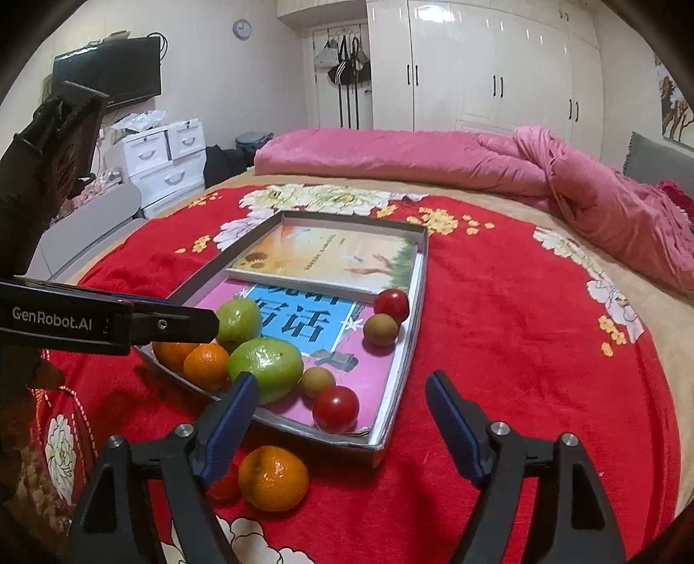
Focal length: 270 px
Query: Not the length, the width: how wide is the tomato?
Result: roughly 28 millimeters
Query: Which one is more in the foreground, the tomato or the pink duvet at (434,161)?
Result: the tomato
